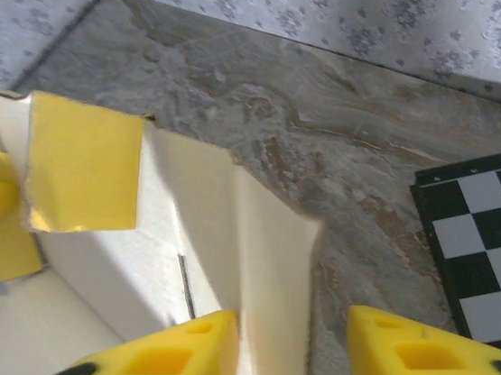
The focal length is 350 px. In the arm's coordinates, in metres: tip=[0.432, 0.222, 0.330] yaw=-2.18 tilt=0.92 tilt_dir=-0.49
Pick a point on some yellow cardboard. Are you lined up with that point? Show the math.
Yellow cardboard: pixel (21, 260)
Where the gripper would land if it went straight down: (341, 355)
Error right in the image: about -0.205 m
Error up in the image: about 0.057 m
Image right, in the arm's axes = (cos(yaw), sin(yaw)) = (cos(-2.18), sin(-2.18)) = (-0.572, -0.820)
Image up, in the arm's axes = (-sin(yaw), cos(yaw)) = (0.820, -0.572)
Move = error right * image right + error up * image up = -0.205 * (-0.572, -0.820) + 0.057 * (0.820, -0.572) = (0.164, 0.135) m
Target = tip + move = (0.432, 0.222) + (0.164, 0.135) = (0.596, 0.357) m
Length of the move = sqrt(0.164^2 + 0.135^2) = 0.212 m
Lined up (within 0.02 m)? 0.212 >= 0.02, so no
